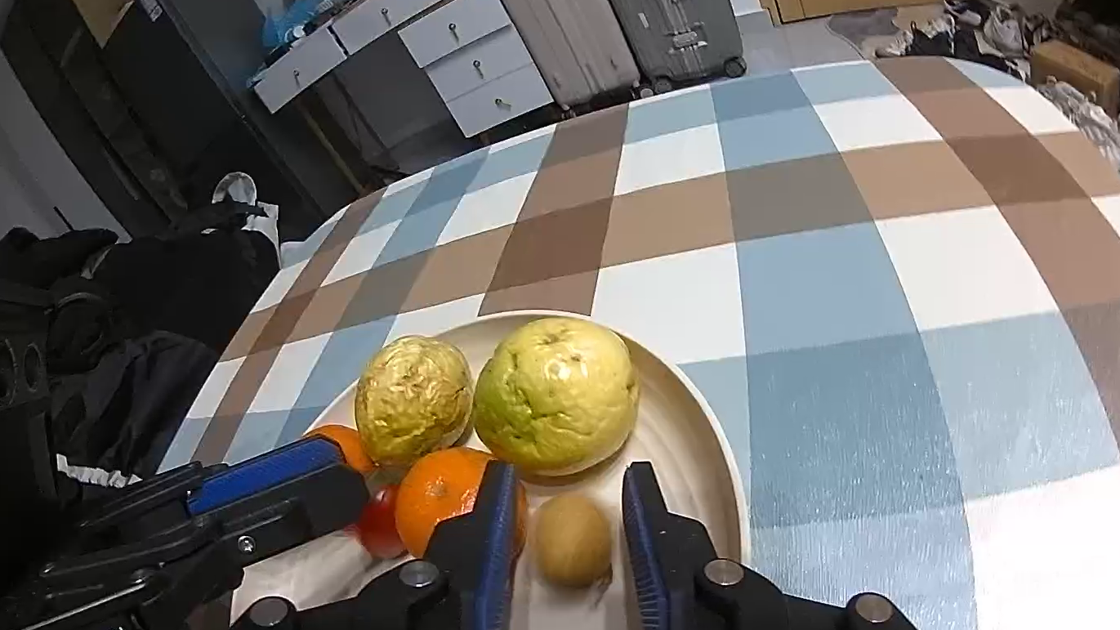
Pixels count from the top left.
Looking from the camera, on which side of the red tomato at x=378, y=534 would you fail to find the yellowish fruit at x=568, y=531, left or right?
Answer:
Left
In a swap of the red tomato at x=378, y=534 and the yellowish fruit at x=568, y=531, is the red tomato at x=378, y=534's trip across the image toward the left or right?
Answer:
Right
